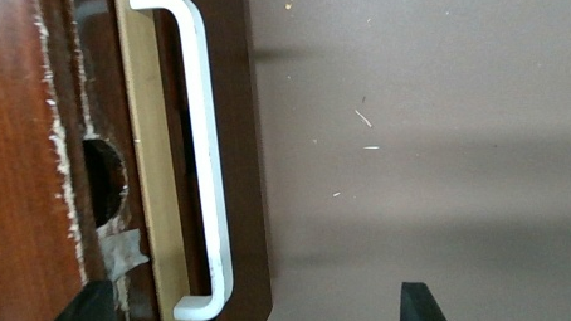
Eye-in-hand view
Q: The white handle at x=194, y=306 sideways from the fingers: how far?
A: 0.038 metres to the left
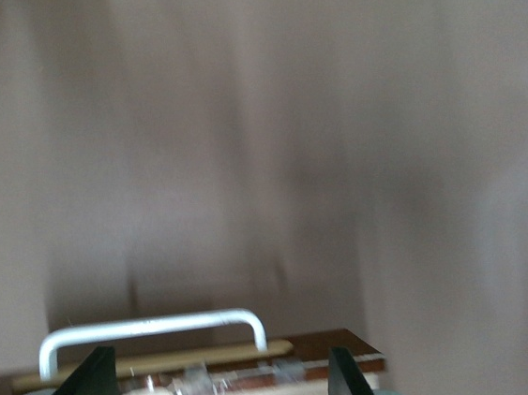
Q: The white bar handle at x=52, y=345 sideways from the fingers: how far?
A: 0.149 metres to the left
